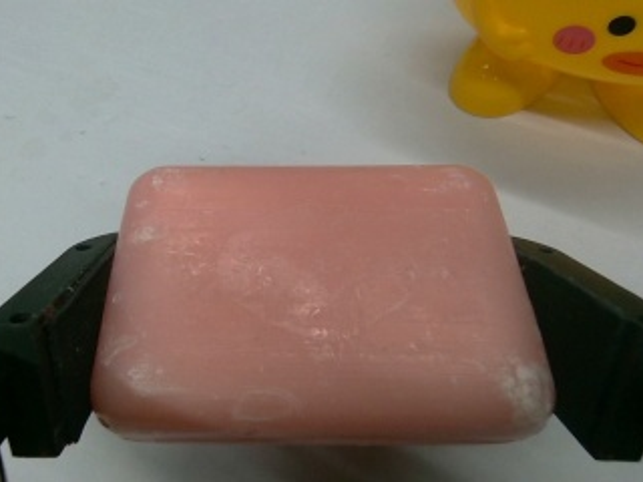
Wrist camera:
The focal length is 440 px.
The real-world width of the pink soap bar @ (320, 318) is close to 2.0 inches.
Based on the photo, the length of the pink soap bar @ (320, 318) is estimated at 2.8 inches.
